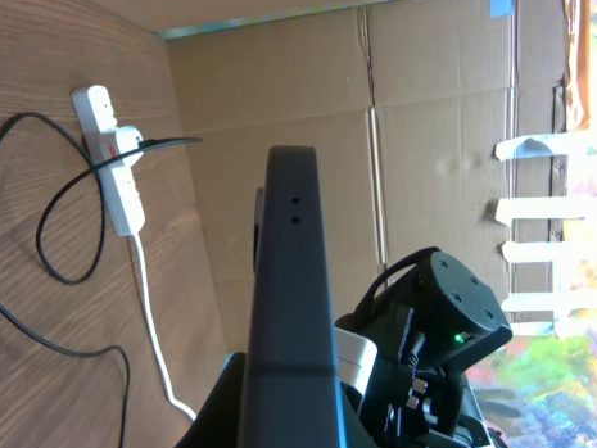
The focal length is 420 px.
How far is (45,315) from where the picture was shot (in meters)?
0.40

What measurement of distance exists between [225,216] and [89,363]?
582mm

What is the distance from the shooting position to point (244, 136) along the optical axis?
0.96 meters

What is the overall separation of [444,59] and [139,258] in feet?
2.47

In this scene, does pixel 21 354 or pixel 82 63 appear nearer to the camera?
pixel 21 354

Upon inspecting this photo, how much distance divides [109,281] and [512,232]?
0.91m

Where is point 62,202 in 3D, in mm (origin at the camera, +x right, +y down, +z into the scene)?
(-268, -25, 451)

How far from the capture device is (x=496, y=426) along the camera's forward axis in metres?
1.21

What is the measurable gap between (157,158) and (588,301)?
1.08m

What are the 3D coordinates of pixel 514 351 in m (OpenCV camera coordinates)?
(0.560, 0.332, 1.127)

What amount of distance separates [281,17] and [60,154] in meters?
0.61

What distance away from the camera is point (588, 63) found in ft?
3.04

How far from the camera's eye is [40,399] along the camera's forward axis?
14.81 inches

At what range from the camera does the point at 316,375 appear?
0.07 meters

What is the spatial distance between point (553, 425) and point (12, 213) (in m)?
1.40

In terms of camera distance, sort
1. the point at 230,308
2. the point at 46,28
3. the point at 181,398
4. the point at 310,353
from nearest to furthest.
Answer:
the point at 310,353 → the point at 46,28 → the point at 181,398 → the point at 230,308

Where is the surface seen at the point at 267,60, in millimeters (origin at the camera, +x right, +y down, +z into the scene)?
(-70, -361, 922)

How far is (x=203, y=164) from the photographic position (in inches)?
38.52

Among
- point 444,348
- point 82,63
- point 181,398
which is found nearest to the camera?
point 444,348

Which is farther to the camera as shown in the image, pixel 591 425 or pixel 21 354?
pixel 591 425

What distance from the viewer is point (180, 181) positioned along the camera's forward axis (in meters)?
0.88

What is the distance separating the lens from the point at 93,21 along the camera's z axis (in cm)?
58.1

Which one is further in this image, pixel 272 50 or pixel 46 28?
pixel 272 50
